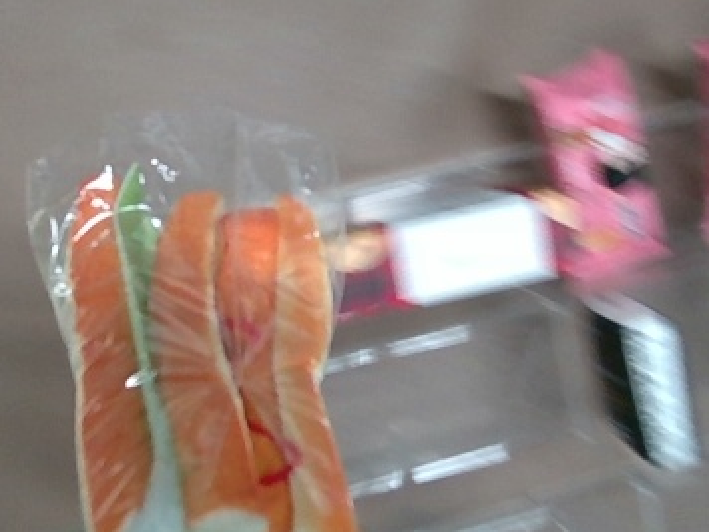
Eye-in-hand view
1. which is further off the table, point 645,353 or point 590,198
point 645,353
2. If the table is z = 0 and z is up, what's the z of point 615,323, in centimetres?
13.1 cm
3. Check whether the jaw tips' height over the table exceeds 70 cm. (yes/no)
no
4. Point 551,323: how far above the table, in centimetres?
0.0 cm
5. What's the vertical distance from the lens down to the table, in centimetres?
49.2 cm
